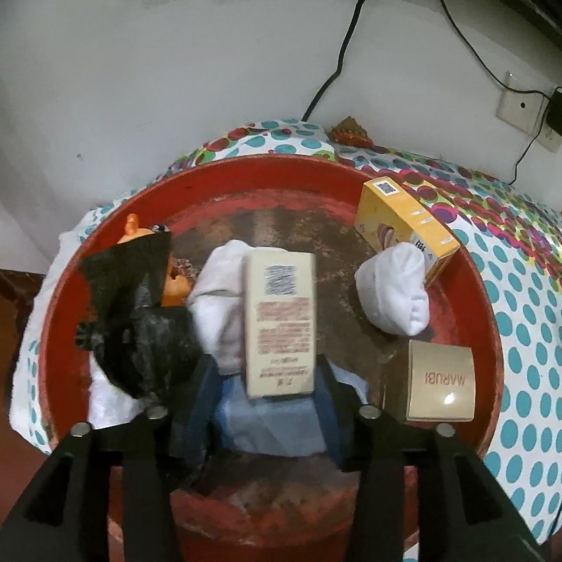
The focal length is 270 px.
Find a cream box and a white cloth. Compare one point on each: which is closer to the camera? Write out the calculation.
Cream box: pixel (279, 324), depth: about 11.1 cm
White cloth: pixel (217, 298), depth: about 13.6 cm
Comparison: 11.1 < 13.6
Closer to the camera: cream box
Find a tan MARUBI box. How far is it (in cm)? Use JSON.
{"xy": [439, 381], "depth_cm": 11.0}
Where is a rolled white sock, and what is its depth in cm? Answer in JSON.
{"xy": [394, 294], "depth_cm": 14.0}
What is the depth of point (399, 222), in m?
0.168
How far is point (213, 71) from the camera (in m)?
0.268
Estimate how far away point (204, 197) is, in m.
0.249
